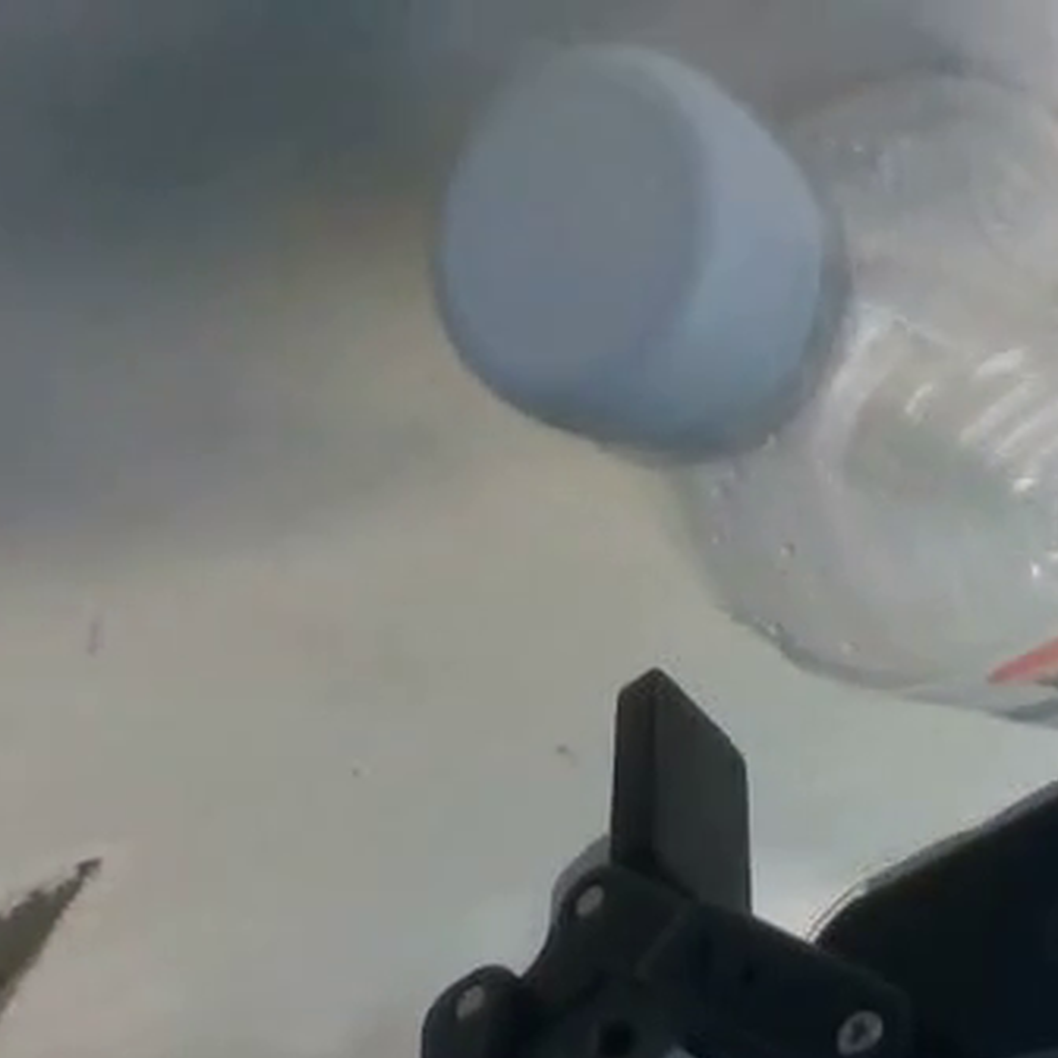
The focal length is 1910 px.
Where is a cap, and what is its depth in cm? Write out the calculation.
Position in the image: (637, 234)
Edges: (460, 166), (818, 345)
Size in pixels = √((818 - 460)² + (345 - 166)²) = 400 px
Physical size ≈ 3.4 cm
Distance from the camera = focal length · physical size / size in pixels = 1910 · 3.4 / 400 = 16.2 cm
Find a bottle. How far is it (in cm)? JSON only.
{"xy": [965, 439], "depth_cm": 19.2}
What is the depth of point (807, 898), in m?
0.726
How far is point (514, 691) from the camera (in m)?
0.372
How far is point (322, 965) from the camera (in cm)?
53.8
